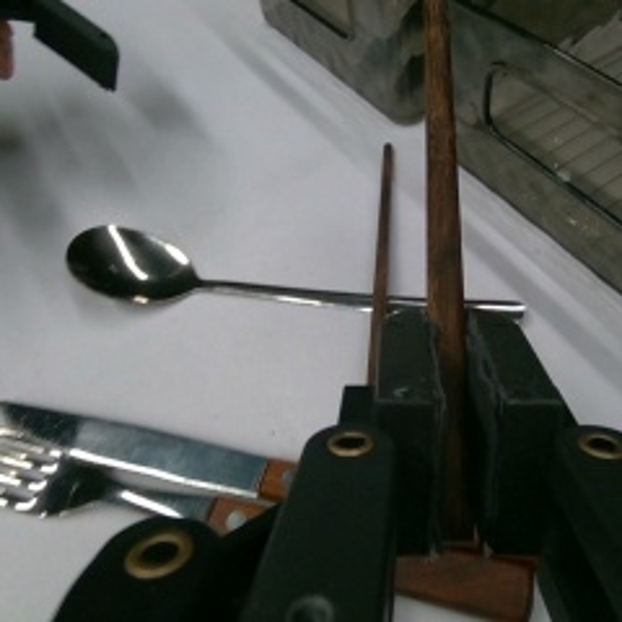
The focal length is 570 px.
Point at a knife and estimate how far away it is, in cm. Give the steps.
Position in the image: (213, 470)
Opposite edges: (138, 475), (149, 429)
Size in the image = √((149 − 138)² + (475 − 429)²) = 47 px
Physical size ≈ 1.5 cm
Depth = focal length × physical size ÷ size in the image = 570 × 1.5 ÷ 47 = 18.2 cm
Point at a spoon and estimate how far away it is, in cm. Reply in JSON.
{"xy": [125, 263], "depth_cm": 22.9}
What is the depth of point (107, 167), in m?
0.287
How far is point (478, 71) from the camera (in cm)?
21.2
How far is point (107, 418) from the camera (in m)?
0.204
